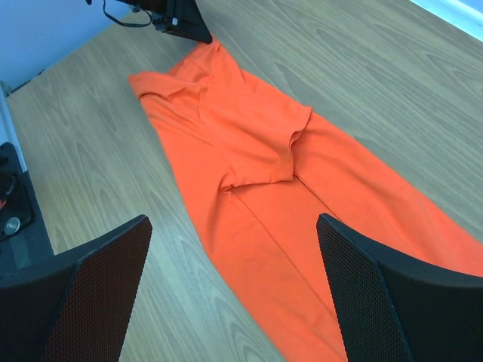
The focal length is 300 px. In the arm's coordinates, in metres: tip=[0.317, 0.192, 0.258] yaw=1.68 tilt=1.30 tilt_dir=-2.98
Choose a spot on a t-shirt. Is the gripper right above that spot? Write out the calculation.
T-shirt: pixel (256, 151)
Going straight down, the gripper lands at: (279, 278)
Gap right in the picture ≈ -0.020 m
Gap up in the picture ≈ 0.170 m
Picture right, in the arm's axes = (cos(yaw), sin(yaw)) = (cos(1.68), sin(1.68)) = (-0.109, 0.994)
Picture up, in the arm's axes = (-sin(yaw), cos(yaw)) = (-0.994, -0.109)
Move = gap right × picture right + gap up × picture up = -0.020 × (-0.109, 0.994) + 0.170 × (-0.994, -0.109) = (-0.167, -0.038) m
Target = tip + move = (0.317, 0.192) + (-0.167, -0.038) = (0.150, 0.154) m
Length of the move = √((-0.167)² + (-0.038)²) = 0.171 m
Lined up (within 0.02 m)? 0.171 ≥ 0.02, so no
